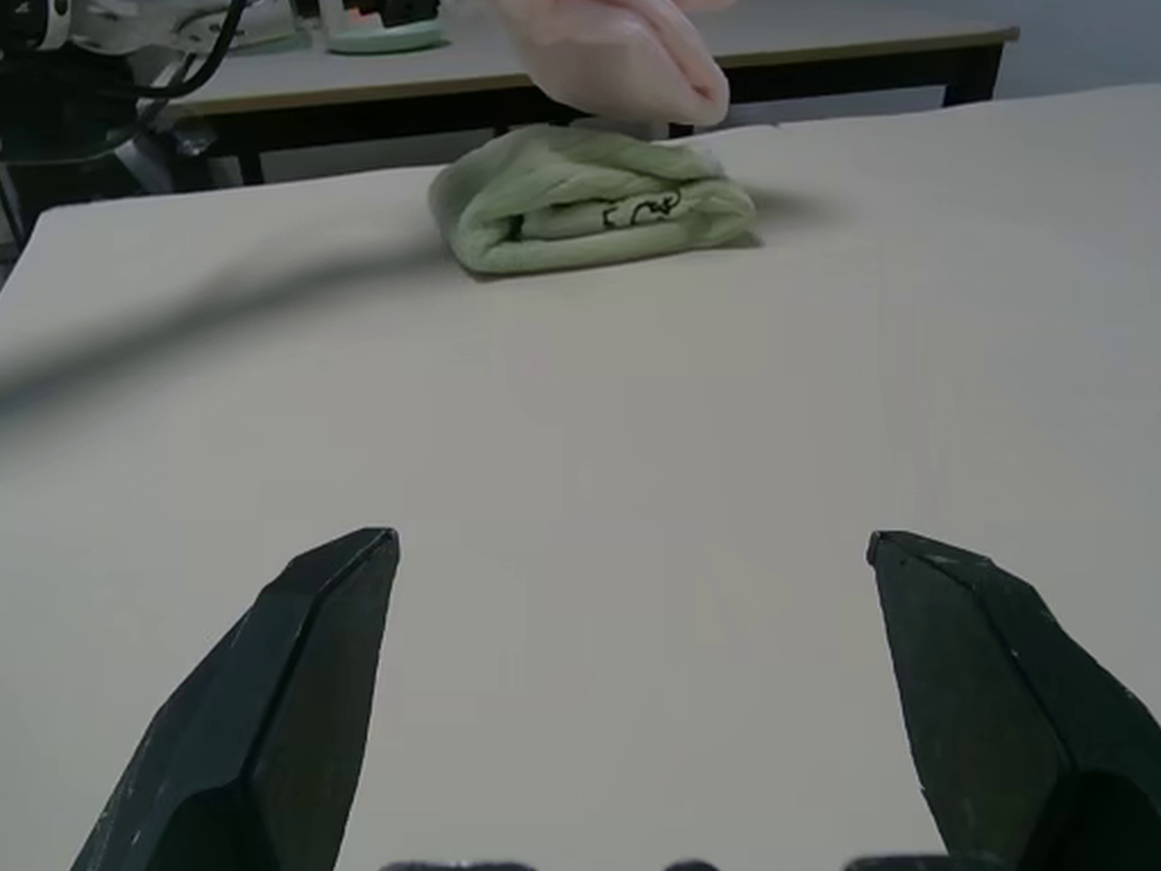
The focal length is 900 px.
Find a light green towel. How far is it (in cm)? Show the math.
Location: (552, 196)
Edges: (434, 211), (725, 177)
Apparent size = √((725 - 434)² + (211 - 177)²) = 293 px
True size ≈ 16.9 cm
Distance from the camera = focal length × true size / apparent size = 900 × 16.9 / 293 = 51.9 cm
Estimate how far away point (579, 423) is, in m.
0.346
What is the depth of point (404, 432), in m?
0.344
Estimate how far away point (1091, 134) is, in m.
0.747
